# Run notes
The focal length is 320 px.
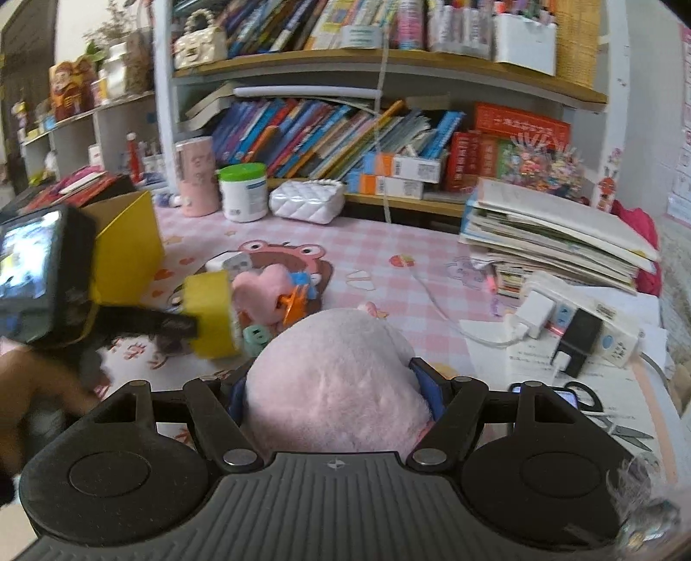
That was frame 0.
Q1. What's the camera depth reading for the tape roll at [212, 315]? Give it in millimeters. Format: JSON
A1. {"result_mm": 263}

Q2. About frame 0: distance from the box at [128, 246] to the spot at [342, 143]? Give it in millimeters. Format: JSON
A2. {"result_mm": 475}

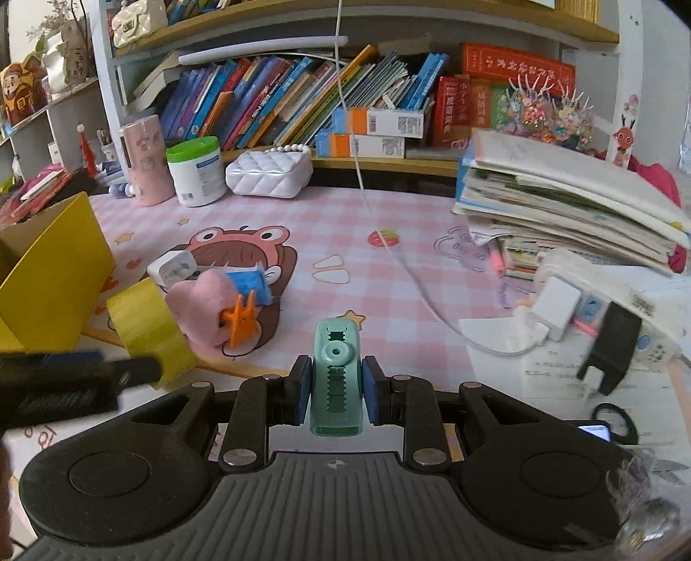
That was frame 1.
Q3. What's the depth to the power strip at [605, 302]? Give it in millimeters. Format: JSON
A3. {"result_mm": 211}

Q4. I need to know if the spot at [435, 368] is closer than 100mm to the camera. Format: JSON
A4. {"result": false}

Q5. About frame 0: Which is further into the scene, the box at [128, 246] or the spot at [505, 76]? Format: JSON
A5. {"result": "spot at [505, 76]"}

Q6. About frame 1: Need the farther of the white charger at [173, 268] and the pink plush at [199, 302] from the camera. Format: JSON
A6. {"result": "white charger"}

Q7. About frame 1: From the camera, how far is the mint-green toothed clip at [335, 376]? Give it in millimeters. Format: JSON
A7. {"result_mm": 131}

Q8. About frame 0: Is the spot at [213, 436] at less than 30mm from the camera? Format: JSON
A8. {"result": false}

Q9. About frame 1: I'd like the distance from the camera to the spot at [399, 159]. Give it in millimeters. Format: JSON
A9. {"result_mm": 489}

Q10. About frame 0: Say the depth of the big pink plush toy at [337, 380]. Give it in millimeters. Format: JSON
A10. {"result_mm": 93}

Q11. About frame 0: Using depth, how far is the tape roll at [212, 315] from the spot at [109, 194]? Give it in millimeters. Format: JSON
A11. {"result_mm": 755}

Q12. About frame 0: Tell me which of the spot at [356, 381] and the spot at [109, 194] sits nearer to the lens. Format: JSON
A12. {"result": "spot at [356, 381]"}

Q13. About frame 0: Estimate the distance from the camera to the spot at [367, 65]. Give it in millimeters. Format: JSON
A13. {"result_mm": 551}

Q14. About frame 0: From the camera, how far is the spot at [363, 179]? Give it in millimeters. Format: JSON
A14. {"result_mm": 609}

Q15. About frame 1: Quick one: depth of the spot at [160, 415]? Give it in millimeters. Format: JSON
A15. {"result_mm": 72}

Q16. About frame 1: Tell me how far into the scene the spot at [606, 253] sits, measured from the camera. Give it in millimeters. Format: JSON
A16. {"result_mm": 249}

